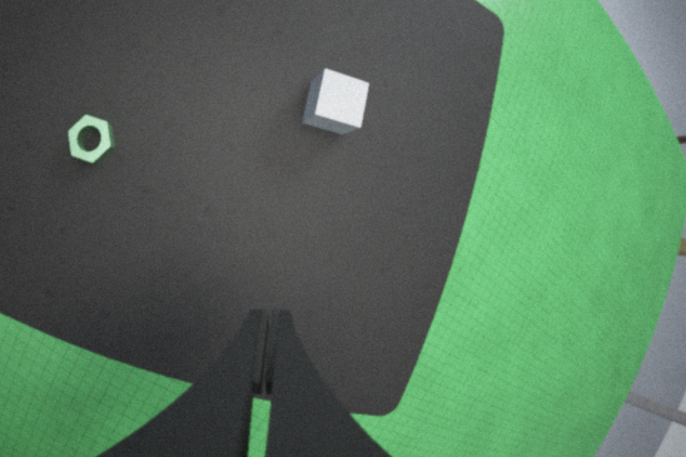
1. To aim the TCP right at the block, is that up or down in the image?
It's up.
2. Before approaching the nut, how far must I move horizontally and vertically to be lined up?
You'd go 12.7 cm to the left and 3.7 cm up.
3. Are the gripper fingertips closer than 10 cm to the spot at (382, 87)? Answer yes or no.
No.
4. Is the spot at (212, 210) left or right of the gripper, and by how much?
4.7 cm to the left.
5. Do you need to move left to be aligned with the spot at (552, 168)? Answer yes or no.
No.
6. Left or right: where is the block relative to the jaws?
Right.
